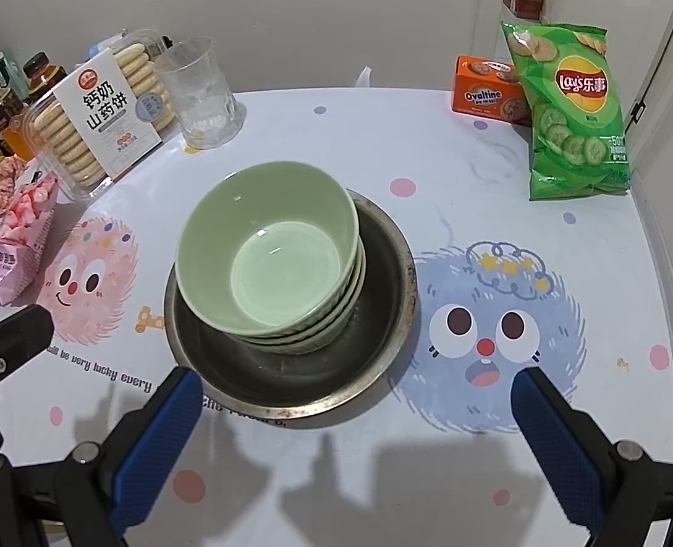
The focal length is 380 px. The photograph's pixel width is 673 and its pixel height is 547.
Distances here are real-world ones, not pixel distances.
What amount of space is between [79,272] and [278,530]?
0.330 metres

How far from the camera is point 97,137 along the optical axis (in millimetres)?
364

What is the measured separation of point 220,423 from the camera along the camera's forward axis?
0.270 meters

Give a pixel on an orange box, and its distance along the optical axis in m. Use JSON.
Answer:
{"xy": [486, 93], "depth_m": 0.361}

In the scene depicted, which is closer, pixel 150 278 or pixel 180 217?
pixel 150 278

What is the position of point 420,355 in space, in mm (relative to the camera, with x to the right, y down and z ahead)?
(63, 62, 280)

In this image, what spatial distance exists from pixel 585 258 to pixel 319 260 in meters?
0.245

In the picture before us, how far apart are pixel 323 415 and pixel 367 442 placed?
38 mm

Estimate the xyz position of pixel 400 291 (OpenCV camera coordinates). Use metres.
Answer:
(0.042, 0.012, 0.250)

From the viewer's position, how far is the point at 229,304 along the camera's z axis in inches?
9.78

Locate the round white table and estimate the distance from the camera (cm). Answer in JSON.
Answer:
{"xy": [495, 185], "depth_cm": 34.5}

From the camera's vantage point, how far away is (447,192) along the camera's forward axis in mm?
347

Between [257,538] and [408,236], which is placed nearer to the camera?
[257,538]

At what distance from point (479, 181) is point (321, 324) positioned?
23.3cm

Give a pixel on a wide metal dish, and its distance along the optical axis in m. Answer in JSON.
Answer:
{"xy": [384, 309], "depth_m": 0.268}

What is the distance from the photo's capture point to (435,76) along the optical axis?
95.7 cm

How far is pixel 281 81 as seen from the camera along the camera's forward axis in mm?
1040

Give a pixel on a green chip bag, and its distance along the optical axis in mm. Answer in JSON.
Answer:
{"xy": [572, 111], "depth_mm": 281}

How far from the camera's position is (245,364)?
0.283m

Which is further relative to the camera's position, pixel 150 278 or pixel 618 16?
pixel 618 16

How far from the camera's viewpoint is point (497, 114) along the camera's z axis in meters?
0.380
